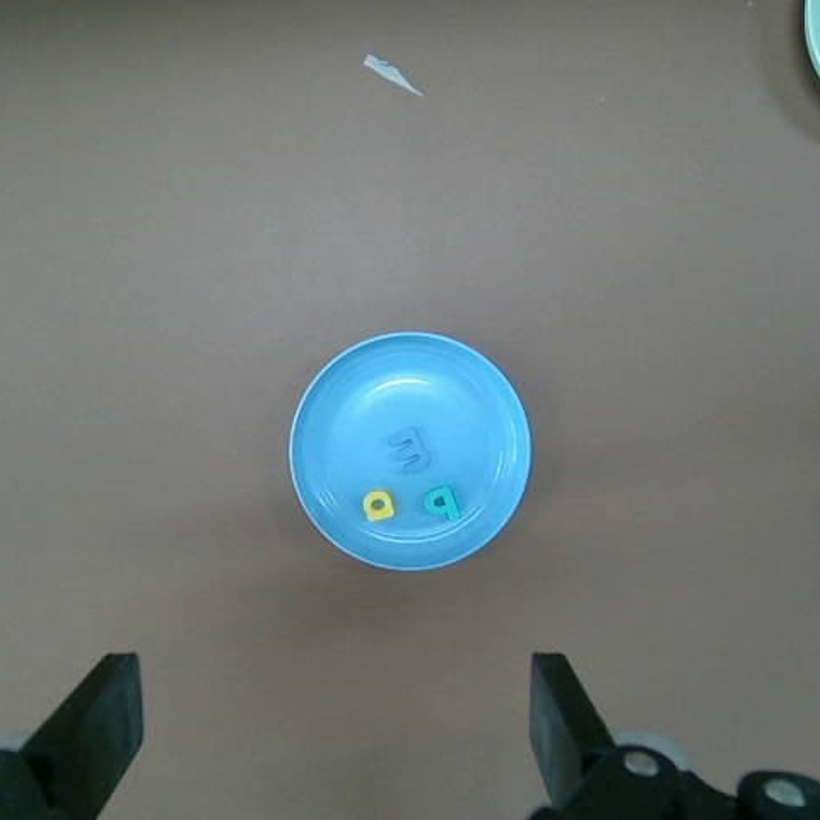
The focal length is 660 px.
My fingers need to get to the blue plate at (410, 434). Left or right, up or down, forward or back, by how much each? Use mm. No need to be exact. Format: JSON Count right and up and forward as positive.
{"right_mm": 36, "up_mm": 13, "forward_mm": 399}
